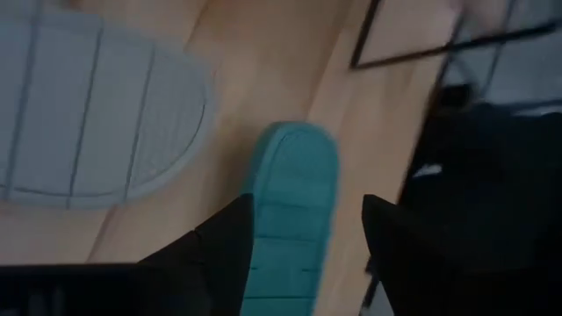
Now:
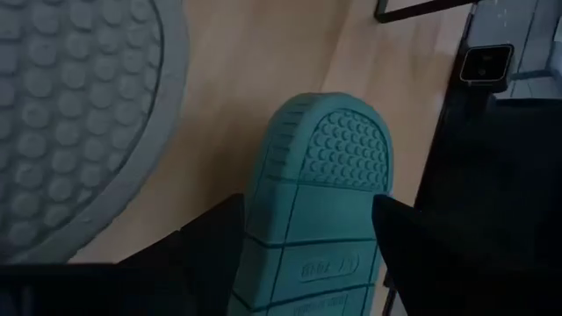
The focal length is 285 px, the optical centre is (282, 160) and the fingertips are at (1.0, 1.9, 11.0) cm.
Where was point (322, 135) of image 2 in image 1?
[284, 147]
